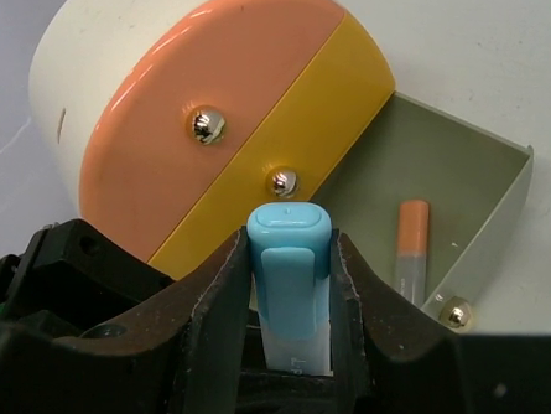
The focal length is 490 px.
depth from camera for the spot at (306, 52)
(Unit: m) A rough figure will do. 0.29 m
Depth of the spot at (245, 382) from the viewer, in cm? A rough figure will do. 16 cm
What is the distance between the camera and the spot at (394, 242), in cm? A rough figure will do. 38 cm
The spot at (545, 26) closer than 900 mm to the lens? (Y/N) Y
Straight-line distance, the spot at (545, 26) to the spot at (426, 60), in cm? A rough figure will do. 11 cm
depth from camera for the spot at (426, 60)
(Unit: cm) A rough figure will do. 47 cm
